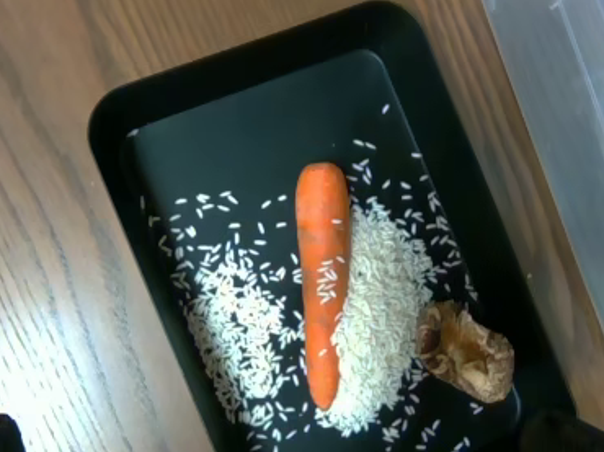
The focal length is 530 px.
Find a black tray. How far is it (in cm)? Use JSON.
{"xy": [214, 128], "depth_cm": 30.5}
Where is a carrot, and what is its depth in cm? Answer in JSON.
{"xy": [324, 199], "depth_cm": 28.7}
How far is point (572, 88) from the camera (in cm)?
28.1
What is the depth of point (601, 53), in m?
0.250
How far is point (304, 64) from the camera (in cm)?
31.1
